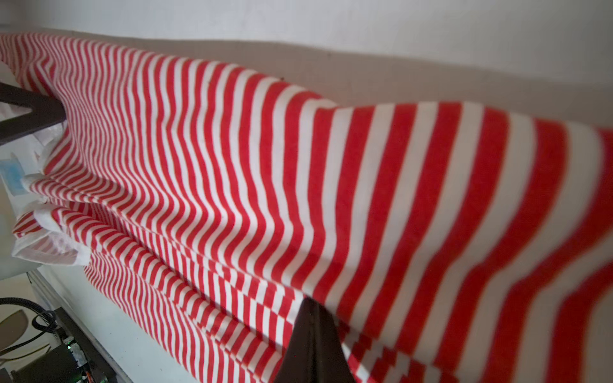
[request] the point at 137,162 further than 2 inches from cam
[reply] yes
[request] Which is closest to the camera between the point at 63,72 and the point at 71,294?
[reply] Between the point at 63,72 and the point at 71,294, the one closer to the camera is the point at 63,72.
[request] The point at 67,289 closer than the point at 163,205?
[reply] no
[request] What's the 3D distance the point at 137,162 to the point at 354,171 in inches?
[reply] A string stretched from the point at 137,162 to the point at 354,171 would measure 5.2 inches.
[request] For this image, determine the depth of the point at 192,97. [inches]
[reply] The point at 192,97 appears at a camera distance of 3.7 inches.
[request] Straight-line distance, the point at 192,97 to the point at 67,289 in inches?
[reply] Taking depth into account, the point at 192,97 and the point at 67,289 are 18.6 inches apart.
